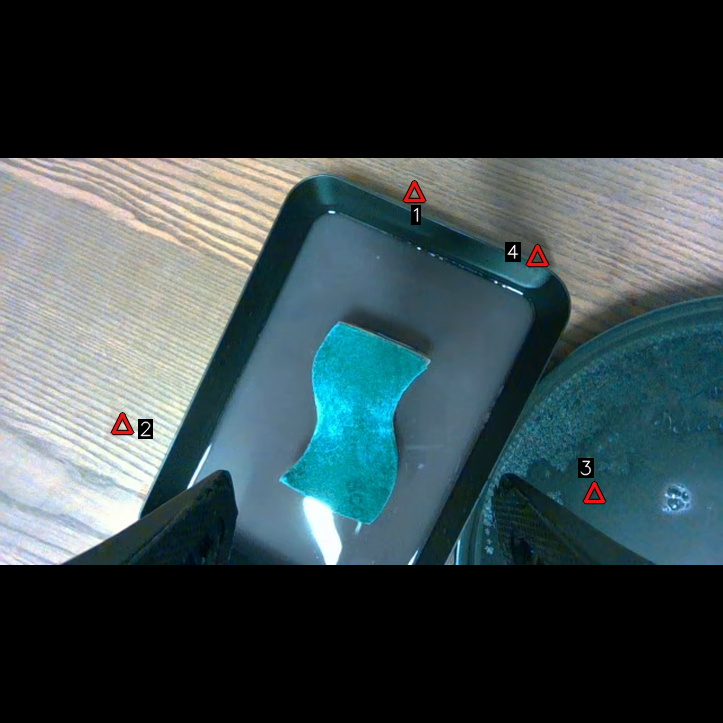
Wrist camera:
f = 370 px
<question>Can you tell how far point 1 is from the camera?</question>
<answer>~26.6 centimeters</answer>
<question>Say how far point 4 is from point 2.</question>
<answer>~33.7 centimeters</answer>
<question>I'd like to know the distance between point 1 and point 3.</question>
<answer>~24.4 centimeters</answer>
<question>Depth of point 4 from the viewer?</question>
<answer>~25.7 centimeters</answer>
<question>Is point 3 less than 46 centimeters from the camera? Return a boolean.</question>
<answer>True</answer>
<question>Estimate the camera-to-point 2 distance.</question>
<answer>~28.6 centimeters</answer>
